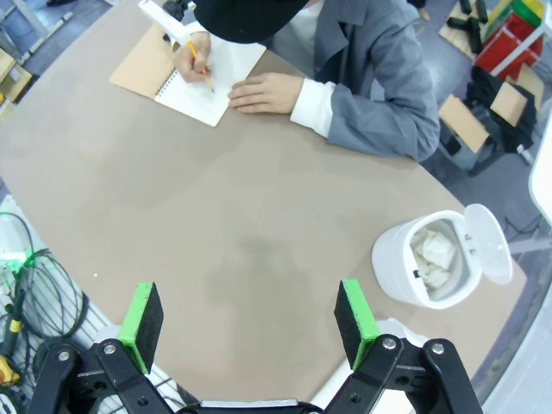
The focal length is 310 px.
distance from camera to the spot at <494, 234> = 31.6cm
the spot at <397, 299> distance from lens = 49.1cm
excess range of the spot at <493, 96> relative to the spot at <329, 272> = 57.1cm
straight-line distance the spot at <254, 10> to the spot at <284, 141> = 25.4cm
